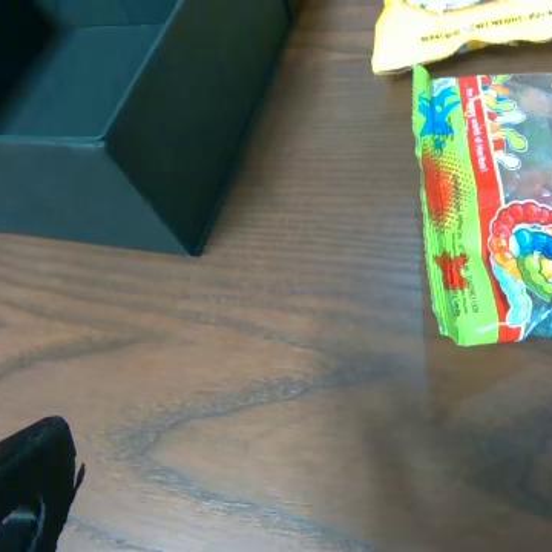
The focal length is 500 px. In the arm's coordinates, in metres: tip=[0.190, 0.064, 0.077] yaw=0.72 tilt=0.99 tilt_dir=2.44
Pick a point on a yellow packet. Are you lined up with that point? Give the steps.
Yellow packet: at (427, 29)
Going straight down, the gripper lands at: (367, 508)
Offset right in the image ≈ 0.047 m
Offset up in the image ≈ 0.225 m
Image right, in the arm's axes = (cos(yaw), sin(yaw)) = (cos(0.72), sin(0.72)) = (0.752, 0.659)
Image up, in the arm's axes = (-sin(yaw), cos(yaw)) = (-0.659, 0.752)
Move = offset right × image right + offset up × image up = 0.047 × (0.752, 0.659) + 0.225 × (-0.659, 0.752) = (-0.113, 0.200) m
New position = tip + move = (0.190, 0.064) + (-0.113, 0.200) = (0.077, 0.264) m
Distance to move = √((-0.113)² + 0.200²) = 0.230 m
Lined up (within 0.02 m)? 0.230 ≥ 0.02, so no
